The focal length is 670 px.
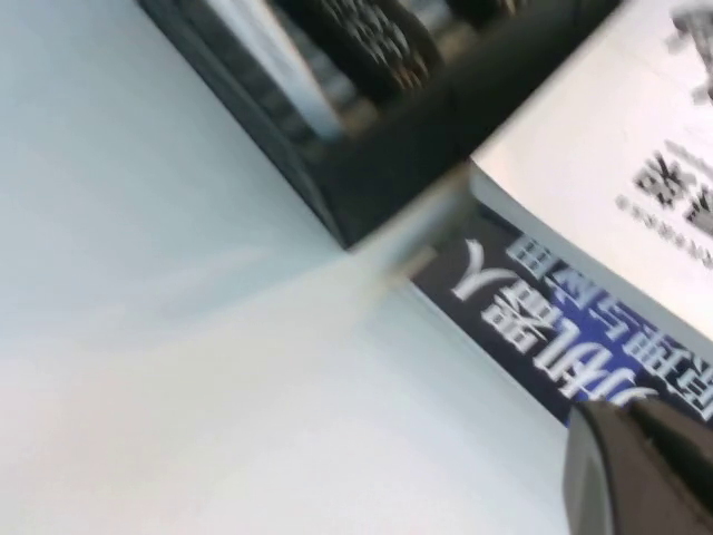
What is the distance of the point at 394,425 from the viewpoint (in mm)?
369

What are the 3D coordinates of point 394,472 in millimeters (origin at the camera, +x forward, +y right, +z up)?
(359, 23, -103)

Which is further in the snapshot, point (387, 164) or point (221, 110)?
point (221, 110)

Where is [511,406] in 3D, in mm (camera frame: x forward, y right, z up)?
(362, 86, -69)

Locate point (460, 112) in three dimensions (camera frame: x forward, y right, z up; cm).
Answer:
(38.0, 6.1, 9.3)

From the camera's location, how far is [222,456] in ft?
1.244

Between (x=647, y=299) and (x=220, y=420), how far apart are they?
0.782ft

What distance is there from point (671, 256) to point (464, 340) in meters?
0.114

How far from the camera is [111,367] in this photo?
0.413 m

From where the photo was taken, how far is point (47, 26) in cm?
52.5

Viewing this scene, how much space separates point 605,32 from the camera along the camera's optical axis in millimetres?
397

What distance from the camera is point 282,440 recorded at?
37.7 centimetres

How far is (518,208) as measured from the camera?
0.363m

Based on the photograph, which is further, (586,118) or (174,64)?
(174,64)

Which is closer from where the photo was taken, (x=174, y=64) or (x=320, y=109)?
(x=320, y=109)

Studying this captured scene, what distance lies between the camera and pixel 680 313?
1.059 feet

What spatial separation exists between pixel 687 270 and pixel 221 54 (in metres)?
0.264

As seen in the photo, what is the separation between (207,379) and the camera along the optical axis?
15.71 inches

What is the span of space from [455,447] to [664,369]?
0.111 metres

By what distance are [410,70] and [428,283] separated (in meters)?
0.124

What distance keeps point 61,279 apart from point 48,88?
0.157 m

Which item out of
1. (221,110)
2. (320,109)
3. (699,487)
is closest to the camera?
(699,487)

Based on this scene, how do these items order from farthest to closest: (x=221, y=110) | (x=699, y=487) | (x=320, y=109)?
(x=221, y=110) > (x=320, y=109) > (x=699, y=487)
